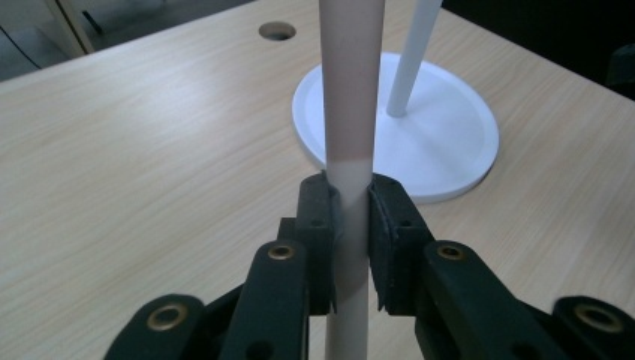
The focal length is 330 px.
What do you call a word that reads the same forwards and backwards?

A palindrome

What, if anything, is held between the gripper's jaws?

The gripper is holding a pale, upright rod.

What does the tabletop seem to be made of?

Light wood or wood-look laminate

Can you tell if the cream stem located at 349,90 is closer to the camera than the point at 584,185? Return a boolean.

true

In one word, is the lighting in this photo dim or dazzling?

Dim

